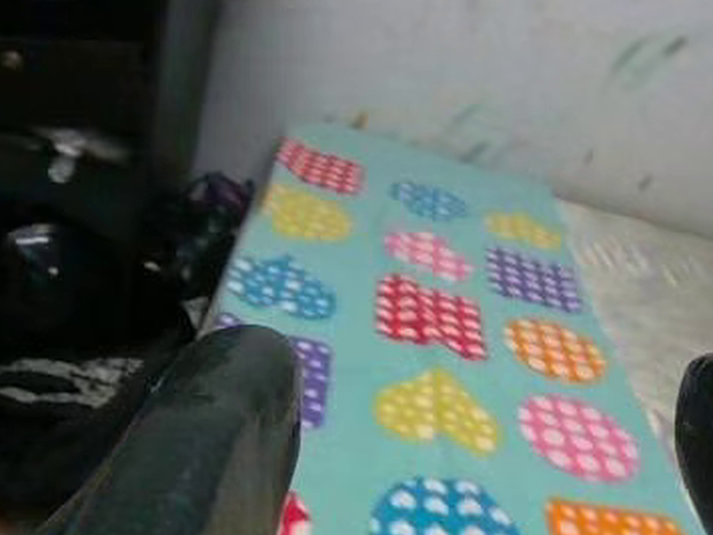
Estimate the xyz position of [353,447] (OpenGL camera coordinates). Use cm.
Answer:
(-0.2, -15.7, -70.2)

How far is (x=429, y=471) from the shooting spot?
697mm

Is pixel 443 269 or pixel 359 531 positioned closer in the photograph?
pixel 359 531

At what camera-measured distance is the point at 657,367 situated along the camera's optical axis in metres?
0.97

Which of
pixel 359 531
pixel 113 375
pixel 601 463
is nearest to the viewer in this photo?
pixel 359 531

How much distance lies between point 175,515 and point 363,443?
662 mm

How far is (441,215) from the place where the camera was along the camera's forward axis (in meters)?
1.19

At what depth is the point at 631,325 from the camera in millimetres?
1050

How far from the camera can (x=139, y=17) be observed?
997mm

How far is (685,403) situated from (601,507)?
663mm

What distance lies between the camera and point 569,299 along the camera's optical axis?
41.74 inches

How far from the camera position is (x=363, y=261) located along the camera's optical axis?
1.00 meters

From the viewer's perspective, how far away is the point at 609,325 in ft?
3.39

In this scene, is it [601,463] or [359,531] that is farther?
[601,463]

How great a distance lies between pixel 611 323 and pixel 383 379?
0.39 meters

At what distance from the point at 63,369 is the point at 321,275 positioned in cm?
35.8

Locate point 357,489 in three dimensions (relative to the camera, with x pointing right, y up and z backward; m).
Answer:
(0.001, -0.182, -0.658)

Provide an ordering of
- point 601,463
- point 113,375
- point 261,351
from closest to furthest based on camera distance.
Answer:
point 261,351 < point 601,463 < point 113,375

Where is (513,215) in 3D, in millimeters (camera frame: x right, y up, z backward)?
(248, 81, -1267)

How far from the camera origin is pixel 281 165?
117.5cm

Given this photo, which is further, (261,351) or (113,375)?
(113,375)

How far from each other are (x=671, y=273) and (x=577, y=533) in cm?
70.5
